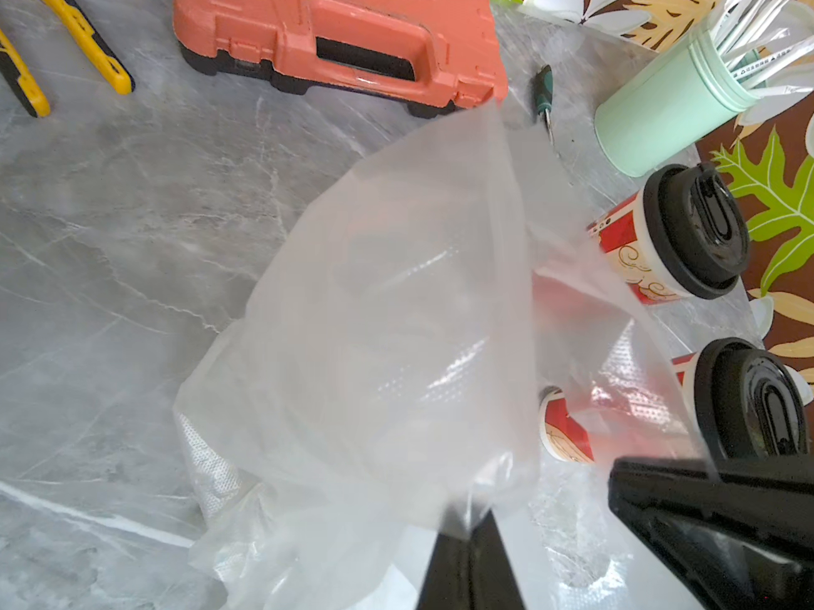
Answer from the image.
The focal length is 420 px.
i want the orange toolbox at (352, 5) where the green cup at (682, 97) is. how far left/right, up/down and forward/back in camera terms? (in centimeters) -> right by 32.5; down by 1.3; forward by 12.5
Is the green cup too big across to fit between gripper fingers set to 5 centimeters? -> yes
